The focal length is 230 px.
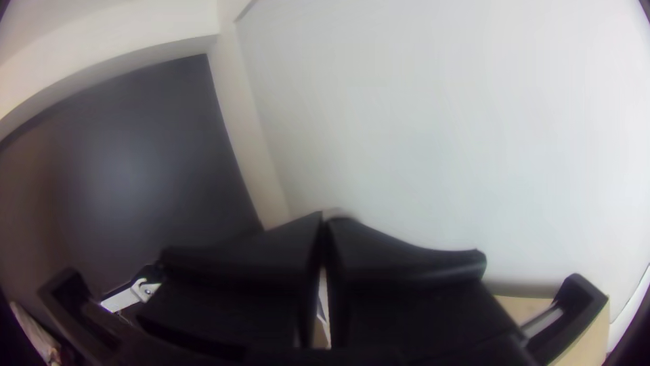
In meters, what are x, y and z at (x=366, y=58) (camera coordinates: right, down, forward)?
(0.126, -0.297, 0.664)

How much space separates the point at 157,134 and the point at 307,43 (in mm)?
1233

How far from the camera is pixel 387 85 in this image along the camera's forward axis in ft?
2.127

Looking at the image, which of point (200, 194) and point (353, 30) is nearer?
point (353, 30)

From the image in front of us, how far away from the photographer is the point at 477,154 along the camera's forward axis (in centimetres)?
52.0

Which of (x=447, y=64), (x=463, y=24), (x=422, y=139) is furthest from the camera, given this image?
(x=422, y=139)

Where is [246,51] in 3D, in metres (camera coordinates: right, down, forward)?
(-0.432, -0.567, 1.125)

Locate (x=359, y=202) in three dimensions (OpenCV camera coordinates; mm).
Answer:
(131, 183, 894)

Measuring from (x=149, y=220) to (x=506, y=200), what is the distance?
1.907 m

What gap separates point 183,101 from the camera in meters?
1.433

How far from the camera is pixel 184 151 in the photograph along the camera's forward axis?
1.450 m

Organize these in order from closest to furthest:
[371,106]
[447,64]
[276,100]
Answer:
[447,64] < [371,106] < [276,100]

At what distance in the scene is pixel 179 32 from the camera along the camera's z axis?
1088 millimetres

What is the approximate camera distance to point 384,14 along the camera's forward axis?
567 millimetres

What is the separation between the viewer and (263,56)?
1027 millimetres

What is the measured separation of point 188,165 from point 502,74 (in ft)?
5.844

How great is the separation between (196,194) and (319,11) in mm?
1457

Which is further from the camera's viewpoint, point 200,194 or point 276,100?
point 200,194

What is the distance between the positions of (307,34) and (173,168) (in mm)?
1288

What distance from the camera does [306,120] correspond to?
3.136 feet

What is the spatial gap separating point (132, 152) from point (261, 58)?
1097 millimetres

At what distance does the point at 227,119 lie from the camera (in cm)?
157.9
